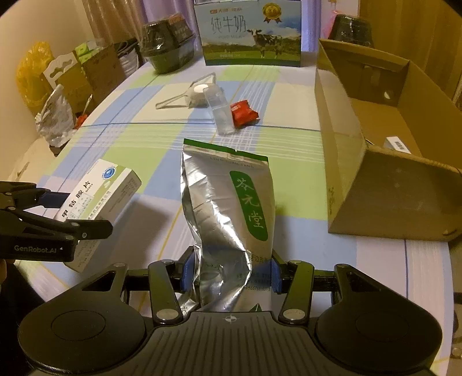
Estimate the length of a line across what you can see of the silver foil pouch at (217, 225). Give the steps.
Physical span ≈ 5.2 cm
Endpoints: (188, 225), (273, 225)
Span in the image = 273 - 188 = 85 px
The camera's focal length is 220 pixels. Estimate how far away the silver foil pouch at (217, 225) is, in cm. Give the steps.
Depth = focal length × physical span / span in the image = 220 × 5.2 / 85 = 13.5 cm
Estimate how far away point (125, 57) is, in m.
1.152
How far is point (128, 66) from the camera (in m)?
1.223
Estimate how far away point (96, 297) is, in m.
0.057
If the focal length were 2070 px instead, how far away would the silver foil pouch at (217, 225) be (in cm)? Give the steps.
Depth = focal length × physical span / span in the image = 2070 × 5.2 / 85 = 126.6 cm
